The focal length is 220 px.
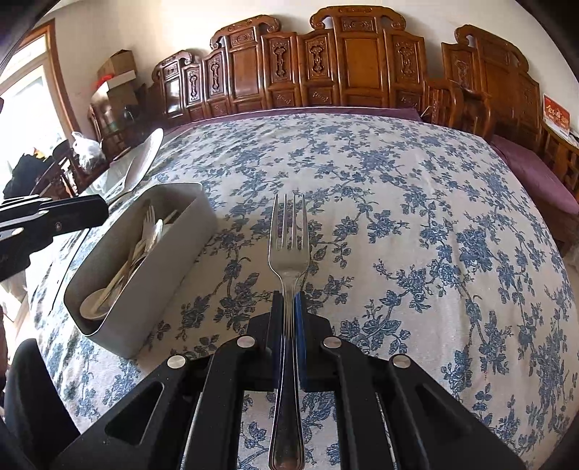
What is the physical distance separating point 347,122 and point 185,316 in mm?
519

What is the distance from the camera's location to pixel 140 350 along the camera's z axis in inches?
6.30

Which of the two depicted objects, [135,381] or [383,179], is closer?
[135,381]

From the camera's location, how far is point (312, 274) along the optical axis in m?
0.195

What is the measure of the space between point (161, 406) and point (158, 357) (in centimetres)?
14.8

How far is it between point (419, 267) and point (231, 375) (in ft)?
0.602

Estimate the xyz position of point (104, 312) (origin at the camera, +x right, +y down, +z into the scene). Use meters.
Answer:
(-0.199, 0.074, 0.172)

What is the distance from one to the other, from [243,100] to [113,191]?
107.3 cm

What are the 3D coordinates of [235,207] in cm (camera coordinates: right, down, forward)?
(-7.0, -4.8, 28.3)

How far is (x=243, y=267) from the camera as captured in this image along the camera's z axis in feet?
0.698

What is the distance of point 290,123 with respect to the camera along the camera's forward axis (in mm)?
514

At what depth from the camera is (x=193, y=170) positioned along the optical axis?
38.9cm

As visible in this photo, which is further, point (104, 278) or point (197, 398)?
point (104, 278)

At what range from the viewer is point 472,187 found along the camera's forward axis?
24.6cm

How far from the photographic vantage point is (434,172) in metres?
0.280

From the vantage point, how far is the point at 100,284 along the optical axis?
8.04 inches

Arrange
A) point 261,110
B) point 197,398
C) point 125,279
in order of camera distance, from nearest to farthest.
1. point 197,398
2. point 125,279
3. point 261,110
